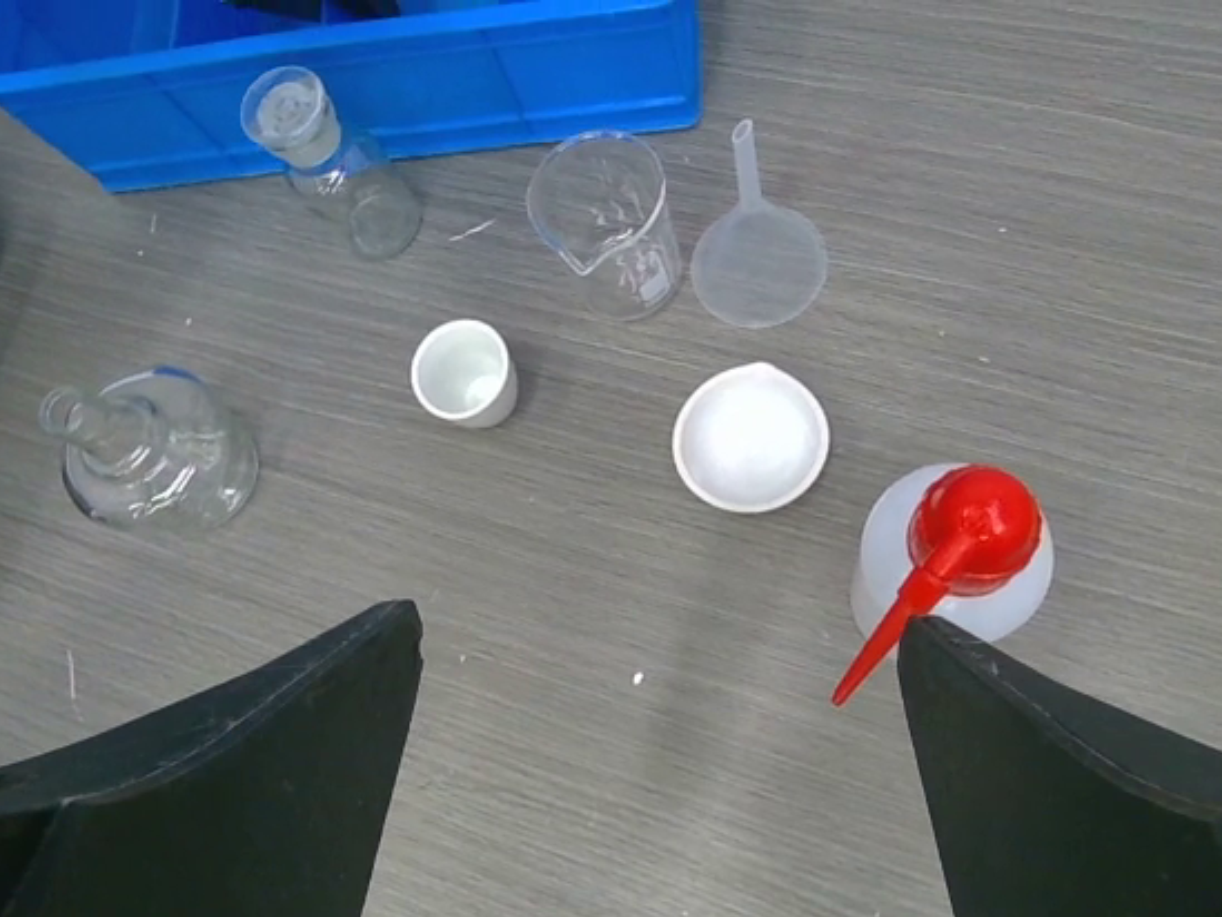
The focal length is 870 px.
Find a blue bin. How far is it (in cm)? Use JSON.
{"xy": [130, 83], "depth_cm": 39.2}
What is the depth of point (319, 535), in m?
0.41
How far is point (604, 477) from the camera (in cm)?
39.9
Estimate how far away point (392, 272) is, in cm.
44.2
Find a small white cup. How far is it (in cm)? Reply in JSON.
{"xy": [461, 368], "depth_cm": 39.7}
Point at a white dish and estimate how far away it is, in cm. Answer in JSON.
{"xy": [753, 432], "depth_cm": 37.9}
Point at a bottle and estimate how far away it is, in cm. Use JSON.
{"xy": [156, 455], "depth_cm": 37.5}
